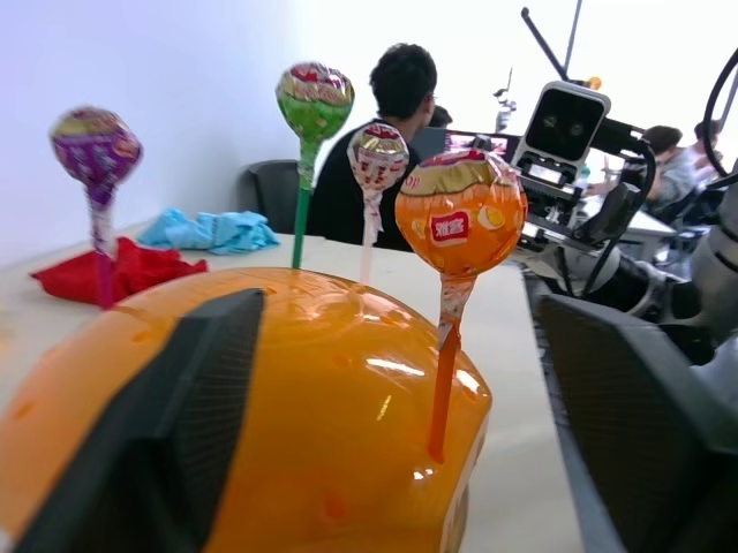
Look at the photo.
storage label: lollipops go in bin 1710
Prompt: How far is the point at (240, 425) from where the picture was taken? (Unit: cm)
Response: 8.6cm.

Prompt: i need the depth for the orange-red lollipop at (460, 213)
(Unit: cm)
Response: 11.9cm.

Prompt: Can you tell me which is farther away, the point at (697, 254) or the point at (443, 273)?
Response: The point at (697, 254).

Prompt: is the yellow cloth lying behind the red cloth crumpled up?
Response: it's crumpled, but the cloth behind the red one is light blue, not yellow.

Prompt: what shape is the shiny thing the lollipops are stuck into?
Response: it's a rounded dome.

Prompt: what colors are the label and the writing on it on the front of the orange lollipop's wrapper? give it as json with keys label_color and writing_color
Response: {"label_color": "red", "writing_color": "white"}

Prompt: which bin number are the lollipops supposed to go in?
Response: bin 1710

